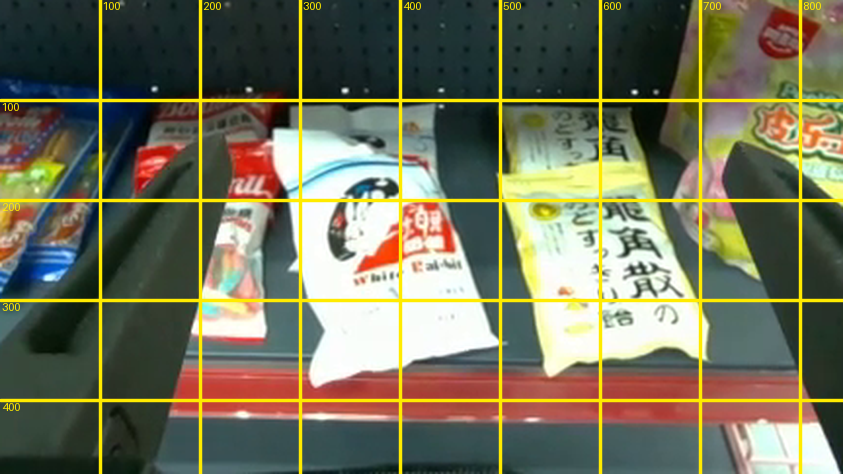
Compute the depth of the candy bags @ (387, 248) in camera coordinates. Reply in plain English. It's roughly 45.7 cm from the lens.
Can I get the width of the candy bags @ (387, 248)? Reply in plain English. 11.5 cm
